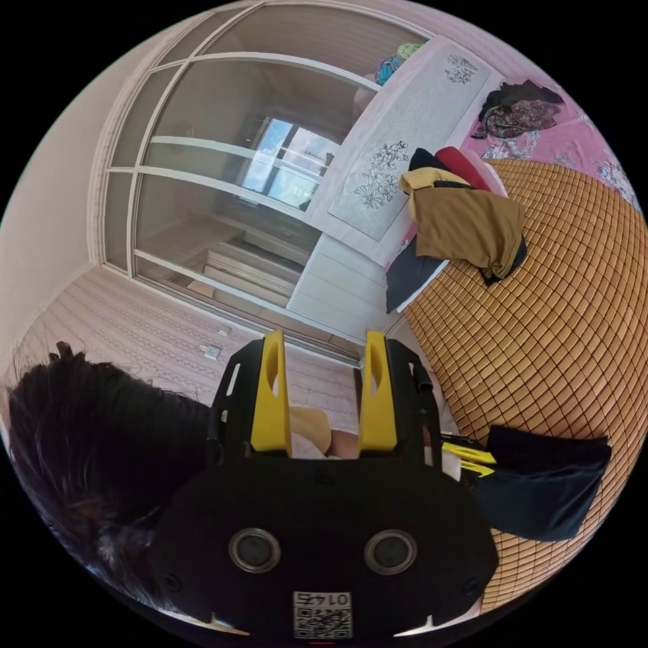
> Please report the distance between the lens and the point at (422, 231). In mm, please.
453 mm.
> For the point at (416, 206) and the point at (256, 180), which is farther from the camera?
The point at (256, 180).
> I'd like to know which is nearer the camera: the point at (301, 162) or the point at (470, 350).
The point at (470, 350).
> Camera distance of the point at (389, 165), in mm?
608 mm.
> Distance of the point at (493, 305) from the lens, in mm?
355 mm.
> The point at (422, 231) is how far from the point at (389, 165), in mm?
467 mm.
